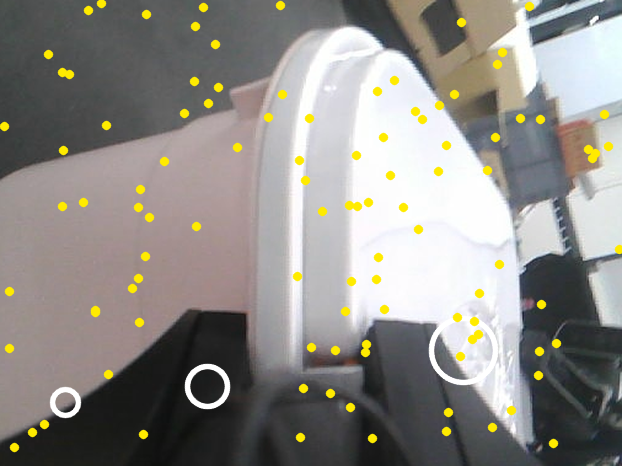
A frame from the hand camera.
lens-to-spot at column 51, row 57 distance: 0.37 meters.
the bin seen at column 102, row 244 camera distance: 0.18 meters.
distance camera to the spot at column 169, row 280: 0.17 meters.
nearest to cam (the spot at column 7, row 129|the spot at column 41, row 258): The spot at column 41, row 258.
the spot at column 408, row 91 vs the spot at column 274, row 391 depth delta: 0.08 meters.
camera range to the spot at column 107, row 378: 0.17 meters.
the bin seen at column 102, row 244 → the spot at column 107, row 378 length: 0.04 meters.
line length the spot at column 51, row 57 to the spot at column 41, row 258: 0.23 meters.
